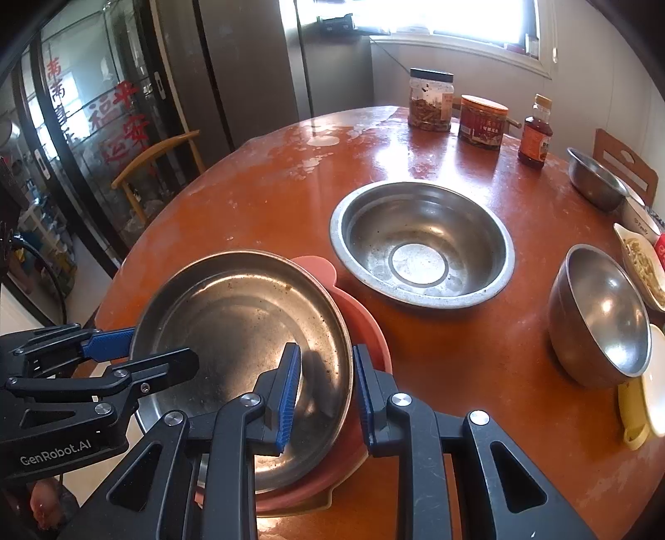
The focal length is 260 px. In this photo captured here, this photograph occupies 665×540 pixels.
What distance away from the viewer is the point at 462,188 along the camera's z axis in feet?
0.943

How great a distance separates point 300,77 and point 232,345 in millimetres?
940

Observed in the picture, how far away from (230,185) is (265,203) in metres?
0.096

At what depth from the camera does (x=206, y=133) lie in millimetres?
1126

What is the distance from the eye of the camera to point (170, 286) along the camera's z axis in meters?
0.144

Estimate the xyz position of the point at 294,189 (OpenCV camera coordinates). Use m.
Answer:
(-0.043, -0.121, 0.312)

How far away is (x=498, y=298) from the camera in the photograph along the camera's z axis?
0.181 m

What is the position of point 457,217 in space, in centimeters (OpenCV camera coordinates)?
(12.0, -6.2, 21.0)

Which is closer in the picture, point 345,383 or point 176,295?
point 345,383

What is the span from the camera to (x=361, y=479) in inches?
4.59

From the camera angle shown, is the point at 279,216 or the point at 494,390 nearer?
the point at 494,390

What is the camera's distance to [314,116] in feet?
2.768

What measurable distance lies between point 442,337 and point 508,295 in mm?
80

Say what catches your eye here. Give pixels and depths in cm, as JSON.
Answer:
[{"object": "pink plate", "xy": [366, 328], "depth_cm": 13.2}, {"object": "steel plate", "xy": [245, 345], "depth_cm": 14.6}]

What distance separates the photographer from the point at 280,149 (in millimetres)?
412

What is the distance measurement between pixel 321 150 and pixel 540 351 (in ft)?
1.341

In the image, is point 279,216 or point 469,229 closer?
point 469,229

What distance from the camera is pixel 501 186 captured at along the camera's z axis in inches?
11.44
